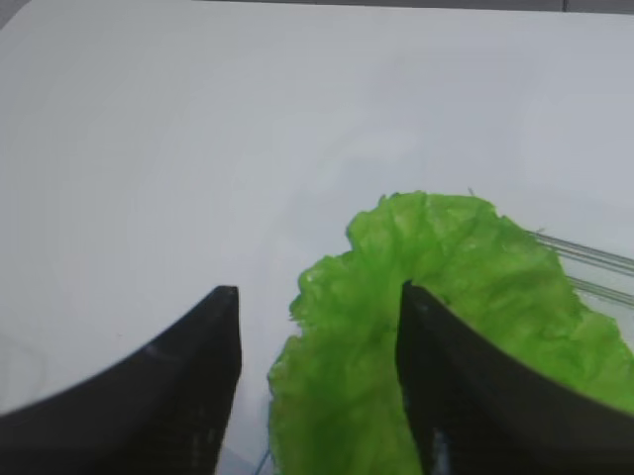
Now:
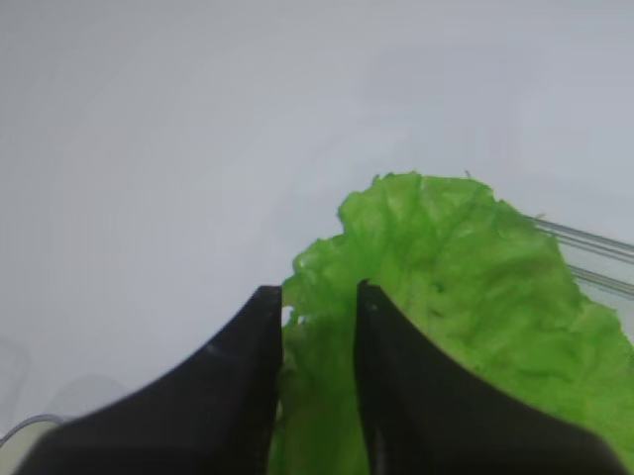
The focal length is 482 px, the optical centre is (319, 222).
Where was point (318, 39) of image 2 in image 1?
[324, 54]
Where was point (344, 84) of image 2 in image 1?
[350, 99]
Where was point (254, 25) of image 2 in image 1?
[262, 40]
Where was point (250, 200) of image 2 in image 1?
[259, 212]
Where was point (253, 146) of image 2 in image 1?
[261, 159]
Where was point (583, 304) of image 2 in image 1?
[583, 313]
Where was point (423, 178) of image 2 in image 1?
[428, 196]
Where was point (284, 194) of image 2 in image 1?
[292, 206]
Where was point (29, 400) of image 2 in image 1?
hidden
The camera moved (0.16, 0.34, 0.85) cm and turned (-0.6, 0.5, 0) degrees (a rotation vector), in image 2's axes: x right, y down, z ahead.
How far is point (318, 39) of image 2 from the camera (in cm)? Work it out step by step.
Same point in image 1: (324, 54)
Lens distortion: small
With the camera's turn undone = (324, 54) rotated by (0.6, -0.5, 0) degrees = (320, 48)
Parallax in y = 48 - 39 = 9 px, too small to triangulate
Depth by eye ≈ 33.3 cm
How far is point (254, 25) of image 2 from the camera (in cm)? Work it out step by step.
Same point in image 1: (262, 40)
Lens distortion: small
With the camera's turn undone = (262, 40) rotated by (0.6, -0.5, 0) degrees = (257, 34)
Parallax in y = 34 - 25 = 9 px, too small to triangulate
Depth by eye ≈ 36.4 cm
